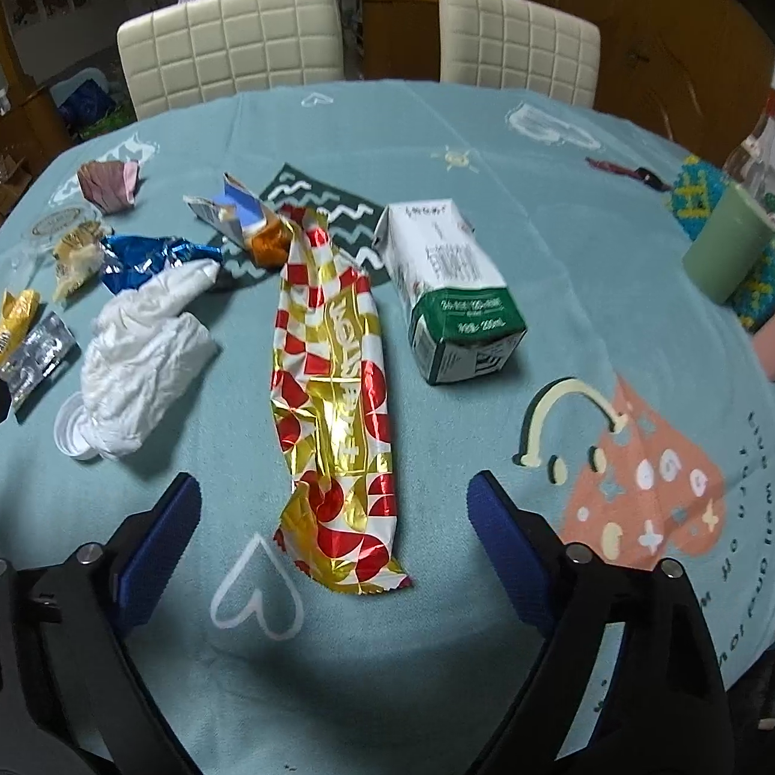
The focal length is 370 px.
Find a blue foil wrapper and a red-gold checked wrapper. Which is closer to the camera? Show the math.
Blue foil wrapper: at (131, 258), depth ≈ 21.1 cm
Red-gold checked wrapper: at (328, 385), depth ≈ 17.4 cm
Compare the depths: 17.4 < 21.1
Closer to the camera: red-gold checked wrapper
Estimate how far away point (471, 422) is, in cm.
17.4
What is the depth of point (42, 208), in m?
0.334
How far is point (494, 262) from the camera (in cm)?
22.4
